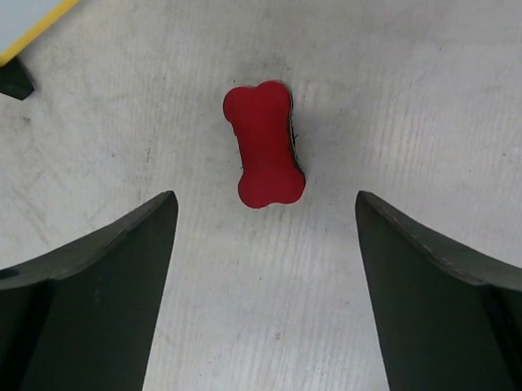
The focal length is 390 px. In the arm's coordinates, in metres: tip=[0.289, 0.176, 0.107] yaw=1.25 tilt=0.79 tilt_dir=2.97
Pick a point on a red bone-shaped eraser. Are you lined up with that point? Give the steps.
Red bone-shaped eraser: at (265, 146)
Going straight down, the gripper lands at: (286, 174)
Offset right in the image ≈ -0.012 m
Offset up in the image ≈ 0.015 m
Image right, in the arm's axes = (cos(yaw), sin(yaw)) = (cos(1.25), sin(1.25)) = (0.315, 0.949)
Image up, in the arm's axes = (-sin(yaw), cos(yaw)) = (-0.949, 0.315)
Move = offset right × image right + offset up × image up = -0.012 × (0.315, 0.949) + 0.015 × (-0.949, 0.315) = (-0.018, -0.007) m
Goal = tip + move = (0.289, 0.176) + (-0.018, -0.007) = (0.271, 0.169) m
Length of the move = √((-0.018)² + (-0.007)²) = 0.019 m
Lined up (within 0.02 m)? 0.019 < 0.02, so yes
